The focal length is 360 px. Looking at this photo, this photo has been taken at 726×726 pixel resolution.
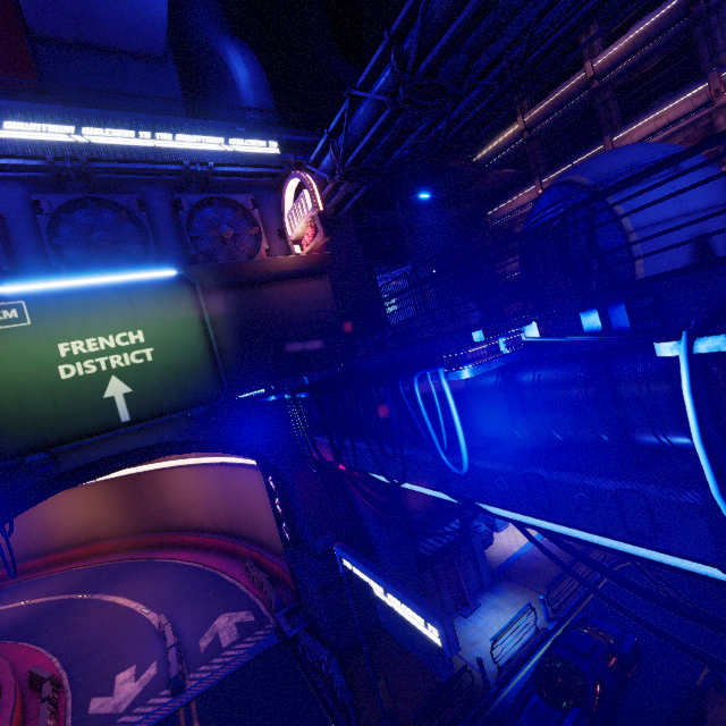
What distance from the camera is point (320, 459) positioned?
804 centimetres

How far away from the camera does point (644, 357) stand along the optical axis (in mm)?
4926

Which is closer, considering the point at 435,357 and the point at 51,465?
the point at 435,357

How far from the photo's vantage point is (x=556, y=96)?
80.7 ft

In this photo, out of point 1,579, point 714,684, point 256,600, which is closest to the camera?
point 714,684

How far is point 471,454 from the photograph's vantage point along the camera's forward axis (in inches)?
307

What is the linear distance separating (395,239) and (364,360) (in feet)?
74.3

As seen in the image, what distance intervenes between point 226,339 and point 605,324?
14662 millimetres

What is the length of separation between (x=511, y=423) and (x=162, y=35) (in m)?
32.5

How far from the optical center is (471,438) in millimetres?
7762

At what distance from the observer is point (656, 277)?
428cm

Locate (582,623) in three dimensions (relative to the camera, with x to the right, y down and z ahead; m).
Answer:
(8.32, 9.87, 13.76)

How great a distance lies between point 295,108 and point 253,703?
4561 cm

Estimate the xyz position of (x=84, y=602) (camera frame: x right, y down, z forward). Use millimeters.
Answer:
(-22428, 19322, 29234)

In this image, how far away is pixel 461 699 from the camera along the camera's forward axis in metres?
13.2

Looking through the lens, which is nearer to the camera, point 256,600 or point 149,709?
point 149,709

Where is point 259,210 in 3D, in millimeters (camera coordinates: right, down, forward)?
(-5933, -8721, 20750)

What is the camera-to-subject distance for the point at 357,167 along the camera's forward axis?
54.3 feet

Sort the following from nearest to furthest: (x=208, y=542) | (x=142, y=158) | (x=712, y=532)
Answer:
(x=712, y=532) < (x=142, y=158) < (x=208, y=542)

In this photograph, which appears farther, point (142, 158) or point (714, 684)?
point (142, 158)

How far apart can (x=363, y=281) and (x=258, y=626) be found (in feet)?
70.1

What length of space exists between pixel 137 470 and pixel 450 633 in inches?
1547

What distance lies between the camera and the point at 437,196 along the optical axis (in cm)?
2714
